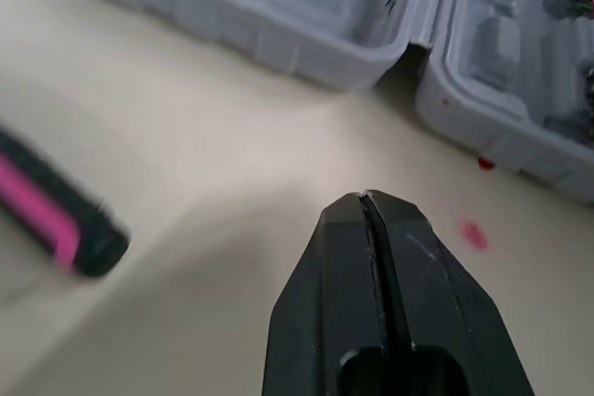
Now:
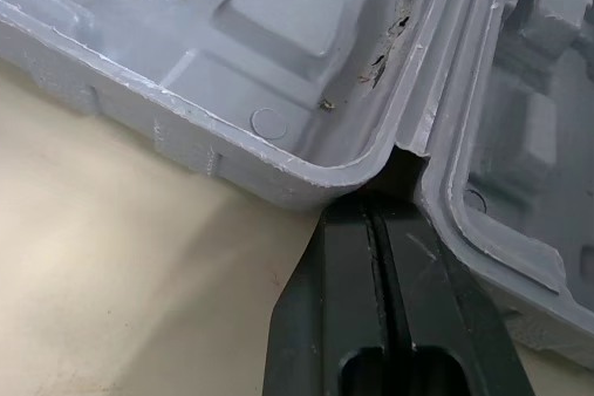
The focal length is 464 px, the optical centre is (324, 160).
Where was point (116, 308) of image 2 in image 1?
hidden
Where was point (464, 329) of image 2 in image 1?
on the gripper
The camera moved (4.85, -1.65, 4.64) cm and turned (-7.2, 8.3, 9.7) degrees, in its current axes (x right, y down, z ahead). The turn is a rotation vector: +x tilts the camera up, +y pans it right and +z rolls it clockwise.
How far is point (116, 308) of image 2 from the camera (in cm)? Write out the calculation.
Same point in image 1: hidden, so can't triangulate
Depth by eye ≈ 7.9 cm
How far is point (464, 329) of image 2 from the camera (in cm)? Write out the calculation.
Same point in image 1: it moves with the camera, so can't triangulate
Depth by eye ≈ 5.7 cm
